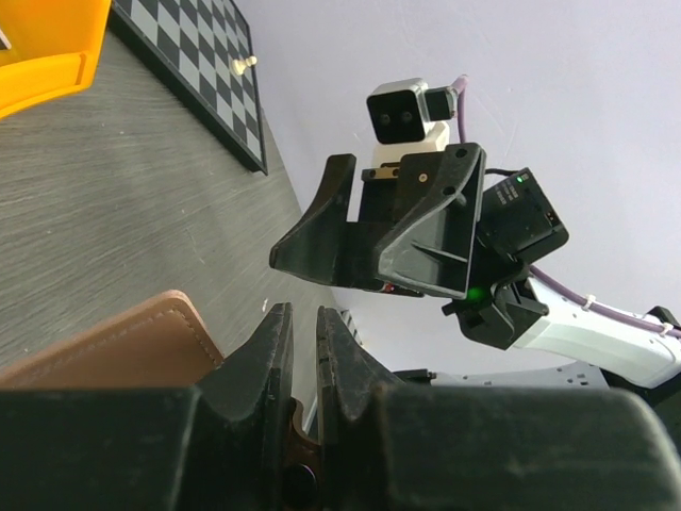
Which lies at the greater depth: pixel (584,119) or pixel (216,215)?
Answer: pixel (584,119)
Which lies at the greater depth: pixel (221,183) or pixel (537,365)?
Answer: pixel (537,365)
Which lies at the greater depth: pixel (264,257) or pixel (628,306)?
Answer: pixel (628,306)
Range to pixel (137,485)? Give it in inches.
Answer: 1.1
How much distance lies between pixel (137,485) and pixel (216,215), point to point? Give it in inches.
Answer: 19.3
In three-dimensional space, how far apart are pixel (584,119) and pixel (264,257)? Give it in inches.
Answer: 21.1
